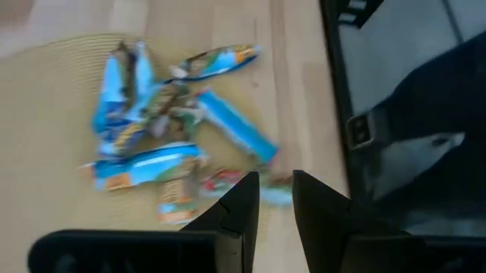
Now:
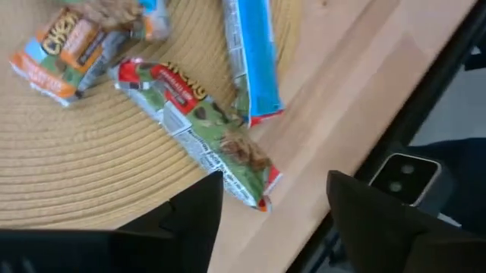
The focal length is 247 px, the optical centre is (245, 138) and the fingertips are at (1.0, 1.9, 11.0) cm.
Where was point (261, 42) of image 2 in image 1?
[245, 127]
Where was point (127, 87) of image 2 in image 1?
[211, 191]
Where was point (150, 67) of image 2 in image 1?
[216, 176]
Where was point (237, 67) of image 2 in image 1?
[243, 147]
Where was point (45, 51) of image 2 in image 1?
[172, 204]
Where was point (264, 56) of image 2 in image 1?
[251, 131]
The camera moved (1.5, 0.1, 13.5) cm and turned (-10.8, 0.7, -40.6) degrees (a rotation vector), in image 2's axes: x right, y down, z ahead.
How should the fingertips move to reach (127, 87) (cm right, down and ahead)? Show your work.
In image 1: (211, 191)
Lens distortion: small
With the camera's turn undone = (211, 191) rotated by (10.8, -0.7, 40.6) degrees = (198, 112)
Shift in x = 198 - 127 = 71 px
Pixels from centre = 198 - 245 = -47 px
Depth = (focal length × move right - pixels from centre × move ahead) / shift = (247 × 1.5 - (-47) × 13.5) / 71 = (370.5 - (-634.5)) / 71 = 1005 / 71 = 14.2 cm
Right of the camera = (x - centre x) × depth / focal length = (127 - 245) × 14.2 / 247 = -6.8 cm
Down from the camera = (y - centre y) × depth / focal length = (87 - 138) × 14.2 / 247 = -2.9 cm
Offset = (right, down, depth) - fingertips = (-6.8, -2.9, 14.2) - (1.0, 1.9, 11.0) = (-7.8, -4.8, 3.2) cm
Between the fingers? no
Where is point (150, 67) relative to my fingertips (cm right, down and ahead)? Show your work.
In image 1: (216, 176)
Lens distortion: small
With the camera's turn undone = (216, 176) rotated by (10.8, -0.7, 40.6) degrees = (211, 104)
Shift in x = 211 - 150 = 61 px
Pixels from centre = 211 - 245 = -34 px
Depth = (focal length × move right - pixels from centre × move ahead) / shift = (247 × 1.5 - (-34) × 13.5) / 61 = (370.5 - (-459)) / 61 = 829.5 / 61 = 13.6 cm
Right of the camera = (x - centre x) × depth / focal length = (150 - 245) × 13.6 / 247 = -5.2 cm
Down from the camera = (y - centre y) × depth / focal length = (67 - 138) × 13.6 / 247 = -3.9 cm
Offset = (right, down, depth) - fingertips = (-5.2, -3.9, 13.6) - (1.0, 1.9, 11.0) = (-6.2, -5.8, 2.6) cm
Between the fingers? no
